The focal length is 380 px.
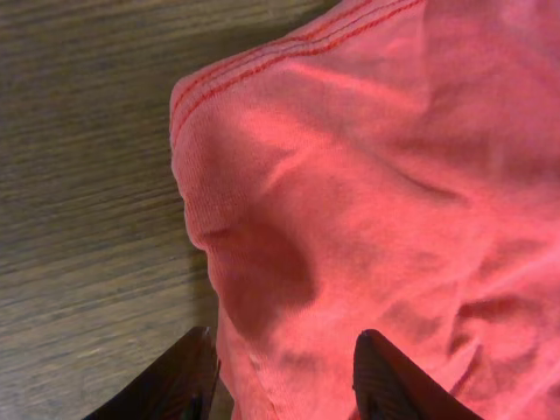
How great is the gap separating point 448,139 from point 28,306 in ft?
0.53

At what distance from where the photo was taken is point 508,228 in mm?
151

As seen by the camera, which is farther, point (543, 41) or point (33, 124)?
point (543, 41)

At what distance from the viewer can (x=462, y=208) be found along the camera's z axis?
5.79 inches

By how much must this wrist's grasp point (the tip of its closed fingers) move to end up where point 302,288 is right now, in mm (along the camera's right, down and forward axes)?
(7, -7, 37)

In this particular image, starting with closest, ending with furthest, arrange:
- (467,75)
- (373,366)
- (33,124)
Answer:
(373,366) < (33,124) < (467,75)

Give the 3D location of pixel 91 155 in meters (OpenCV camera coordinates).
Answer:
(-0.061, -0.018, 0.123)

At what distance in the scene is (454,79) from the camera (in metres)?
0.14

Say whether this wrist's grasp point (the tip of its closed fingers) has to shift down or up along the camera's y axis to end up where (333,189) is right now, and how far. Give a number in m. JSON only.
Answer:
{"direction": "up", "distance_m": 0.042}

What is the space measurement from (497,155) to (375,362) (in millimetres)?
111

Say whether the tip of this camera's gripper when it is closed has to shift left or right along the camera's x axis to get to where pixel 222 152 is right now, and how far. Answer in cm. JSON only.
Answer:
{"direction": "left", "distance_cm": 2.0}

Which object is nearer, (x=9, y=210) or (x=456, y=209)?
(x=9, y=210)

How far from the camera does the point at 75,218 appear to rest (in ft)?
0.41

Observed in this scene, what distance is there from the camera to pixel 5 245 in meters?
0.12

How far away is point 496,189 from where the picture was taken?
0.15 metres

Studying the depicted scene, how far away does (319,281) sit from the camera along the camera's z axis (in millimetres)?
134

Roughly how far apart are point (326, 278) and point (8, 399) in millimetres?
113

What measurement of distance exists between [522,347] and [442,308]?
43 mm

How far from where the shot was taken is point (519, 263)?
0.506 ft

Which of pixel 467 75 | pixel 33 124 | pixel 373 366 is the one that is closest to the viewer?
pixel 373 366

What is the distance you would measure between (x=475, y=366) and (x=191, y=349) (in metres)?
0.13

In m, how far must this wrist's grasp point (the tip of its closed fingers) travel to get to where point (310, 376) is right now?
0.05

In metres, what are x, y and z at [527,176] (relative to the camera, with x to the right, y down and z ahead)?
(0.101, -0.014, 0.152)

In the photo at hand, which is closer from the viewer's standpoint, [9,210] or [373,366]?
[373,366]

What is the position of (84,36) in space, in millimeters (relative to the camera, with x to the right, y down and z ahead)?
(-62, -55, 120)

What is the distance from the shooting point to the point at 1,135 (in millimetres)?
118

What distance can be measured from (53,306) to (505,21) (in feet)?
0.64
